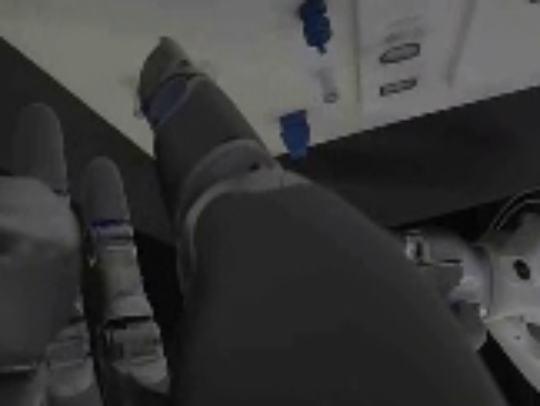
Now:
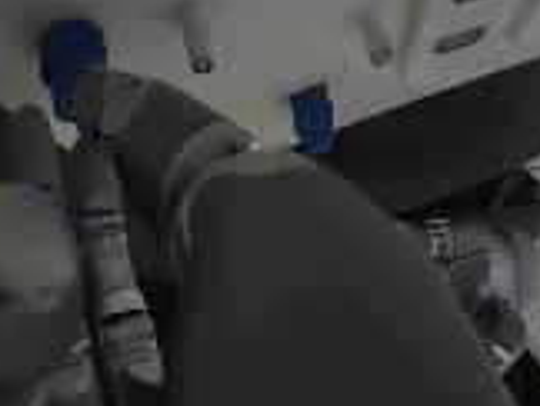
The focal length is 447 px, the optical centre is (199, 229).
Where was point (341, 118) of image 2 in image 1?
[316, 136]
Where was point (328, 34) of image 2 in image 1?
[296, 77]
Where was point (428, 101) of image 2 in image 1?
[397, 127]
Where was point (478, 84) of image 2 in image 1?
[439, 117]
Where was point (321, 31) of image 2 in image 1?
[293, 78]
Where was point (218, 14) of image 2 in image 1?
[222, 68]
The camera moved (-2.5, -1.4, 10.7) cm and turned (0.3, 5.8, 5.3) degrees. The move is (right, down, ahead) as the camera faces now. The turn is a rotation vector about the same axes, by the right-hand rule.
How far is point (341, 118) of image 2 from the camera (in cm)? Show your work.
In image 1: (316, 136)
Lens distortion: too large to triangulate
Estimated depth ≈ 25.4 cm
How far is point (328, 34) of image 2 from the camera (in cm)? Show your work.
In image 1: (296, 77)
Lens distortion: too large to triangulate
Estimated depth ≈ 17.2 cm
